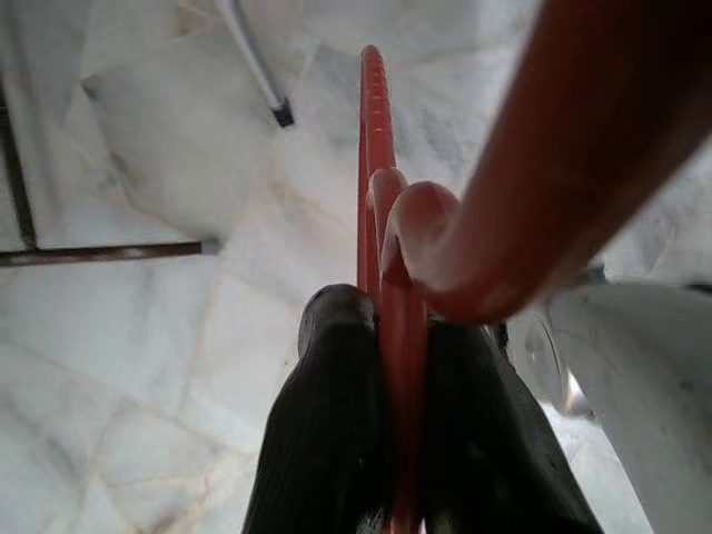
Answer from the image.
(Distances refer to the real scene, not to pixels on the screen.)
The Euclidean distance from pixel (114,427) to pixel (294,63) measures 65.7 centimetres.
The depth of pixel (318,278) is 67.3 centimetres.
Between pixel (310,353) and pixel (318,278), the distance is 60.8 centimetres.
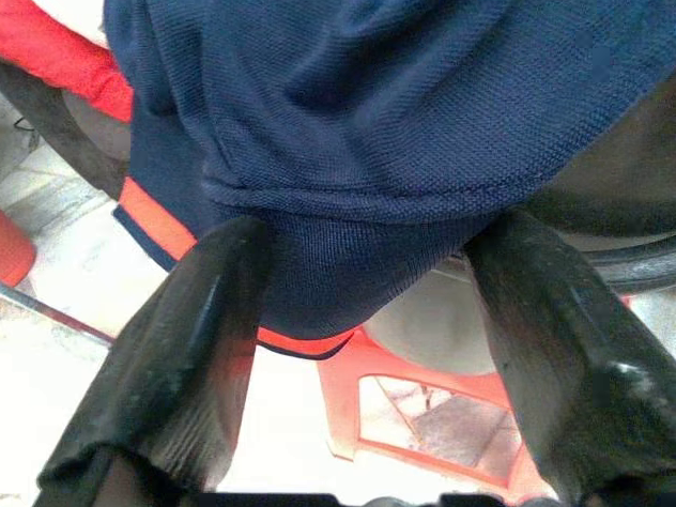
The Euclidean distance from the garment at pixel (401,124) to pixel (301,275) measures 4.4 centimetres.
The depth of the garment at pixel (401,124) is 7.8 centimetres.
Between pixel (312,135) and pixel (264,234), the distance is 2.3 centimetres.
